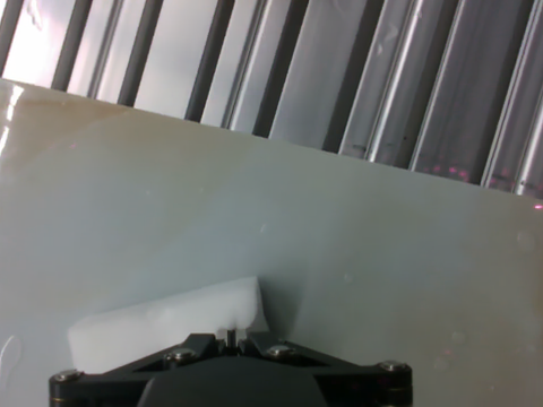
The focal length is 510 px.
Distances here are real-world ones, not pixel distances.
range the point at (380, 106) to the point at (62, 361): 9.0 inches
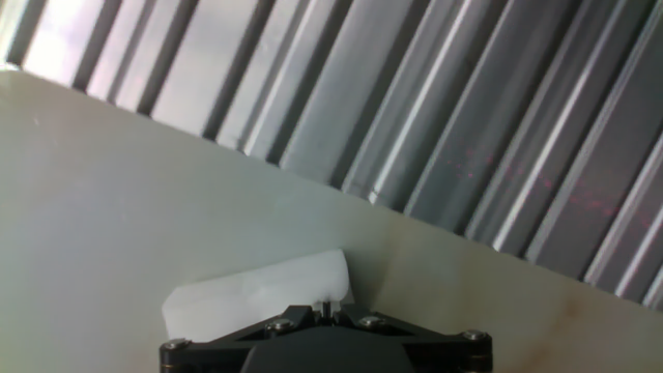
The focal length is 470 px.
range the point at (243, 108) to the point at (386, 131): 3.3 inches
